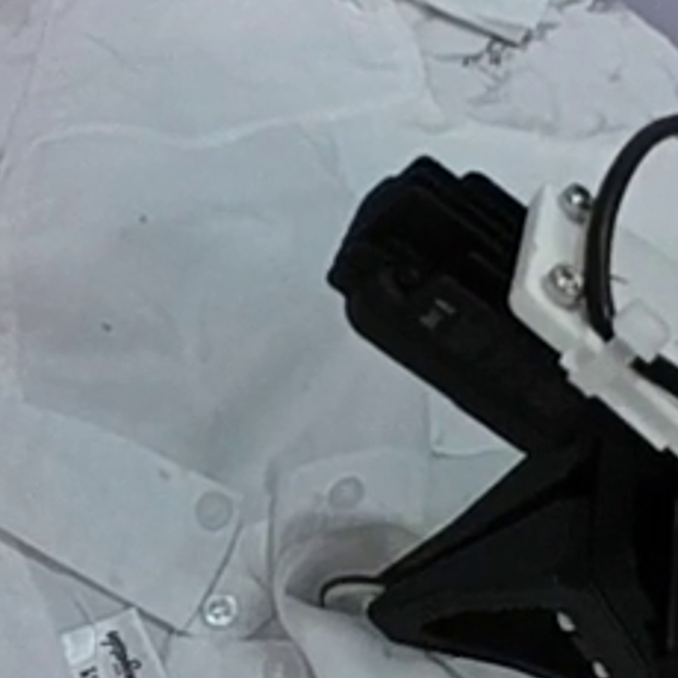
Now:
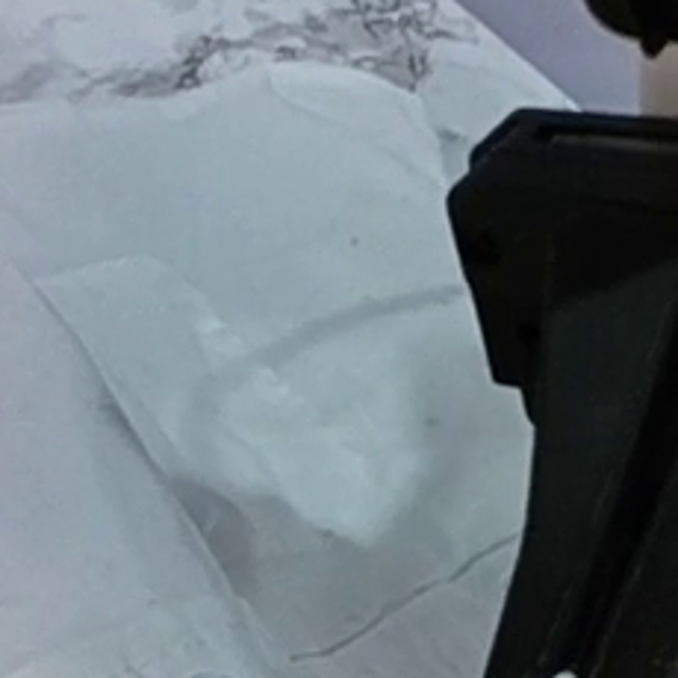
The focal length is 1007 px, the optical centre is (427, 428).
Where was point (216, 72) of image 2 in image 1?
hidden
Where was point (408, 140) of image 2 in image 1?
out of view
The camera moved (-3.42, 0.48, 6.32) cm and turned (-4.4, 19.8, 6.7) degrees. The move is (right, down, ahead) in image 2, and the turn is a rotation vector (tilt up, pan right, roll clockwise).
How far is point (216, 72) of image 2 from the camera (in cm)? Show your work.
Match in image 1: hidden, so can't triangulate
Depth ≈ 39.5 cm
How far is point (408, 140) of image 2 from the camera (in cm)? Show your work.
Match in image 1: out of view, so can't triangulate
Depth ≈ 44.7 cm
